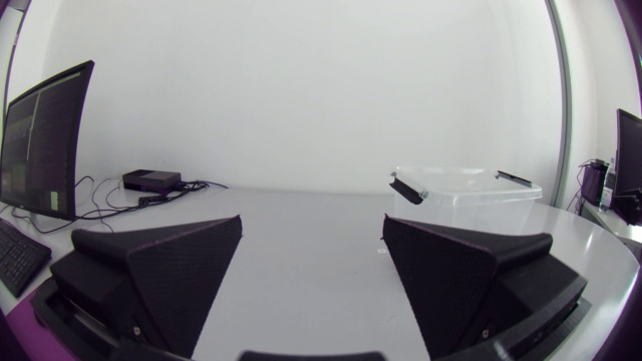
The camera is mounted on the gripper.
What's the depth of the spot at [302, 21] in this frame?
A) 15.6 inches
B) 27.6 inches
B

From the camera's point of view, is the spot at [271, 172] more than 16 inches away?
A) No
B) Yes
B

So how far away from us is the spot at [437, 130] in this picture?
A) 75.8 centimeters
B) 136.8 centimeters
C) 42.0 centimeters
A

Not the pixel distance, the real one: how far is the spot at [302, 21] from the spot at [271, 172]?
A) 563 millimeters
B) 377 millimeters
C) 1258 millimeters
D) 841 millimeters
A

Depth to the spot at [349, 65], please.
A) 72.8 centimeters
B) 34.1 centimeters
A

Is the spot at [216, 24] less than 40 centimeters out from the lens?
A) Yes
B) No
B

